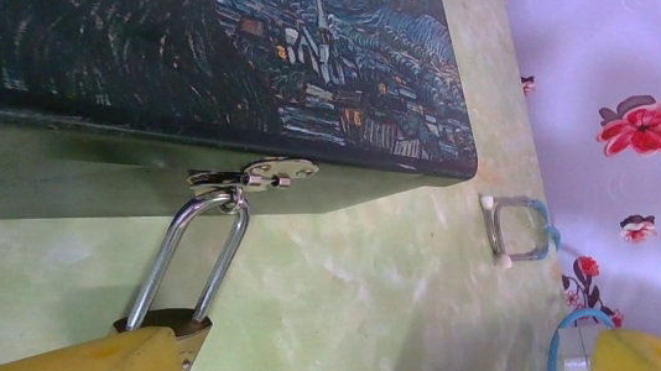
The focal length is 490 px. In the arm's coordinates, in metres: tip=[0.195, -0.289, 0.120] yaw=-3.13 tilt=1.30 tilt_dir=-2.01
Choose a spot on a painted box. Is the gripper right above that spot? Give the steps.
Painted box: pixel (207, 11)
Spot straight below the gripper: (88, 363)
Error right in the image ≈ -0.042 m, after correcting for the viewing angle (in raw pixels, the point is right of the landing spot)
Error up in the image ≈ 0.060 m
Image right, in the arm's axes = (cos(yaw), sin(yaw)) = (cos(-3.13), sin(-3.13)) = (-1.000, -0.012)
Image up, in the arm's axes = (-sin(yaw), cos(yaw)) = (0.012, -1.000)
Move = error right · image right + error up · image up = -0.042 · (-1.000, -0.012) + 0.060 · (0.012, -1.000) = (0.043, -0.059) m
New position = tip + move = (0.195, -0.289) + (0.043, -0.059) = (0.238, -0.348) m
Distance to move = √(0.043² + (-0.059)²) = 0.073 m
Lined up (within 0.02 m)? 0.073 ≥ 0.02, so no
